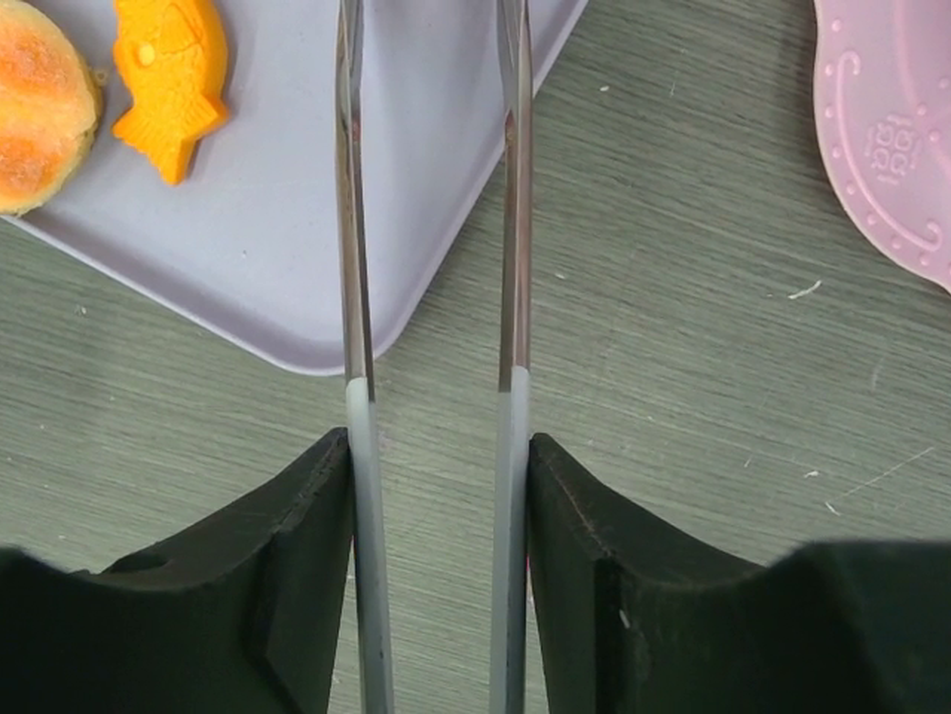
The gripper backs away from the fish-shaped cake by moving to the right.
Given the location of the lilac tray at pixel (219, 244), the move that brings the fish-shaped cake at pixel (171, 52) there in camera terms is 0.4 cm to the right, 5.4 cm down and 3.2 cm forward.
